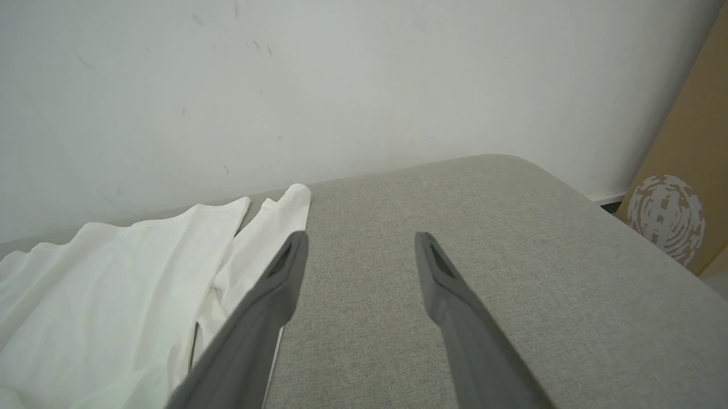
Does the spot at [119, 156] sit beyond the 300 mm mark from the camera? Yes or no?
yes
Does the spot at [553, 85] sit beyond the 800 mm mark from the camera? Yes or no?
no
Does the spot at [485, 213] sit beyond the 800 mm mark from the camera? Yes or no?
no
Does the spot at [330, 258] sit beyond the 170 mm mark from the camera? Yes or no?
yes
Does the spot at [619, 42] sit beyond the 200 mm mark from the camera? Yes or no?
yes
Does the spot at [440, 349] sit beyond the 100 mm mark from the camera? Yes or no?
yes
